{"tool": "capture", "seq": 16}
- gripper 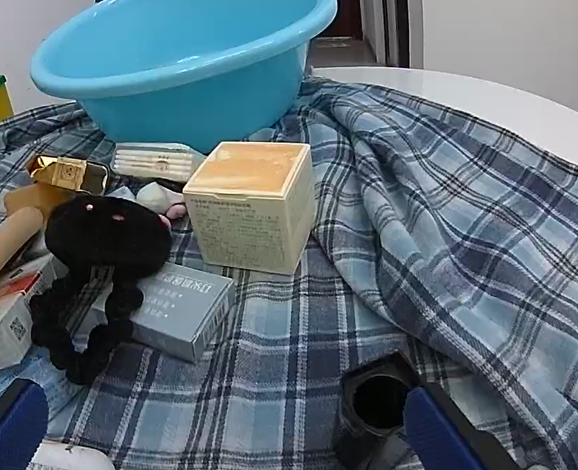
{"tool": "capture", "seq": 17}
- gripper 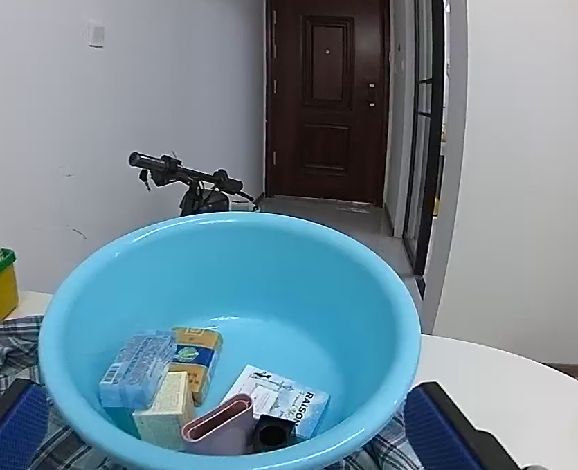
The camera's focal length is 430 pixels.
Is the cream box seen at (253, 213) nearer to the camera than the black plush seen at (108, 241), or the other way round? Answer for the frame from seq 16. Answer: The black plush.
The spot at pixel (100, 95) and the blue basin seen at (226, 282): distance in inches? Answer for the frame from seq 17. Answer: 45.7 inches.
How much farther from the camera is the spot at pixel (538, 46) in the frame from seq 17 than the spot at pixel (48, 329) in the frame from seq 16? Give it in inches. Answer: 41.6 inches.
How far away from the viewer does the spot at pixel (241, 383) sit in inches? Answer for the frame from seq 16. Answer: 7.3 inches.
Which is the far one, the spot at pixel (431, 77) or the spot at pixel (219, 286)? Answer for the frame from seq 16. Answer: The spot at pixel (431, 77).
